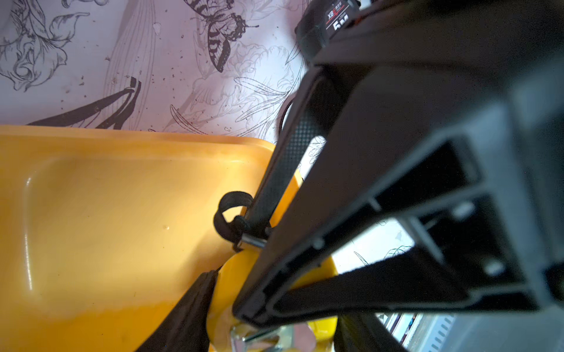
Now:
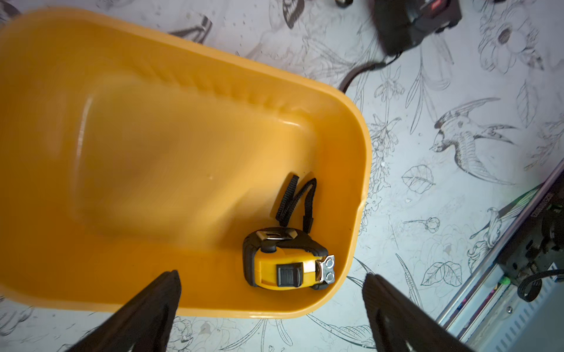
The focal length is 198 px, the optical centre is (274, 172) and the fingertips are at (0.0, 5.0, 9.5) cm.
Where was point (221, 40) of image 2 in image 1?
[153, 96]
